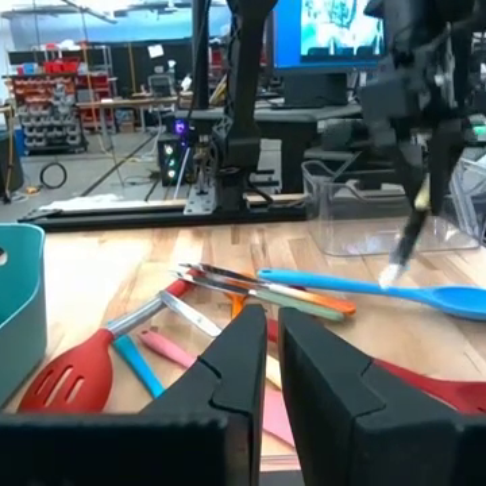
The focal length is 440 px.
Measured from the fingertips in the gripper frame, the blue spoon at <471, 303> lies 0.251 meters right, 0.163 meters down and 0.327 meters forward.
